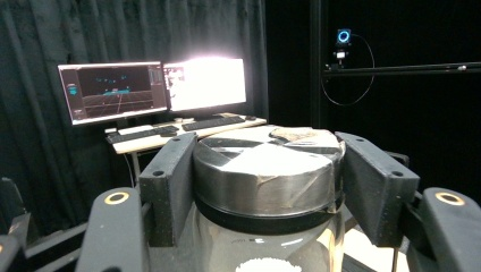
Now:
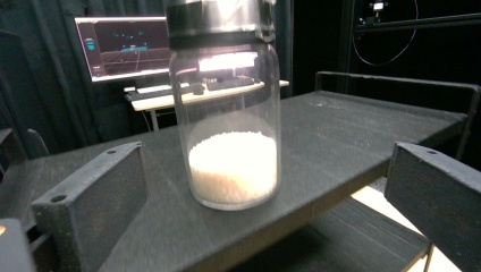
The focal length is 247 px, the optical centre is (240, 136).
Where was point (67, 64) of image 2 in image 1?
[46, 107]
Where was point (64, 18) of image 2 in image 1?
[46, 64]
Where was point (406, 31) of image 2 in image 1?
[366, 77]
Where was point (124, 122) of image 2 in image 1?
[103, 163]
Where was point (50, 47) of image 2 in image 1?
[30, 91]
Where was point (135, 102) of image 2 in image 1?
[117, 144]
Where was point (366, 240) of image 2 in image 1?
out of view
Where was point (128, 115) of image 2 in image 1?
[108, 155]
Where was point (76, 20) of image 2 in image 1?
[59, 67]
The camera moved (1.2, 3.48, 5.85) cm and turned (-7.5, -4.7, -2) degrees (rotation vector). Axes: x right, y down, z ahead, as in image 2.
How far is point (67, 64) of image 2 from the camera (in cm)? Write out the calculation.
Match in image 1: (46, 107)
Lens distortion: small
Without the rotation = (46, 107) rotated by (7.5, 4.7, 2) degrees = (74, 70)
Shift in x = 74 - 67 = 7 px, too small to triangulate
Estimated depth: about 174.7 cm
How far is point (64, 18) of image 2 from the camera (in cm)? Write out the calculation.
Match in image 1: (46, 64)
Lens distortion: small
Without the rotation = (46, 64) rotated by (7.5, 4.7, 2) degrees = (72, 26)
Shift in x = 72 - 64 = 8 px, too small to triangulate
Estimated depth: about 167.5 cm
